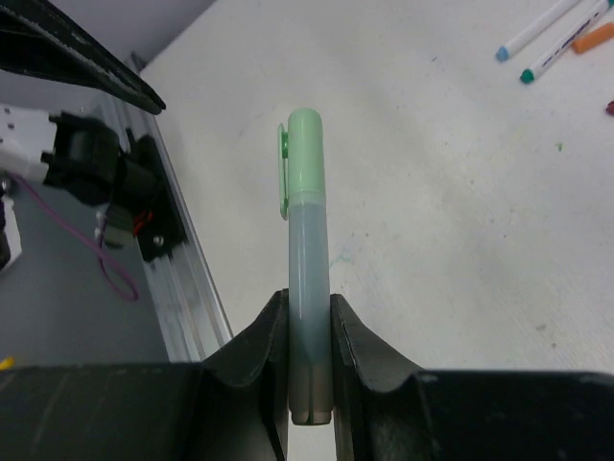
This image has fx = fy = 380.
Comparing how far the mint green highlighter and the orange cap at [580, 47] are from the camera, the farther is the orange cap.
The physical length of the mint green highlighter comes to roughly 111 millimetres.
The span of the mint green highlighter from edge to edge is 13 millimetres.
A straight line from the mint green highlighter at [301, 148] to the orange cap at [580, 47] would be 340 millimetres long.
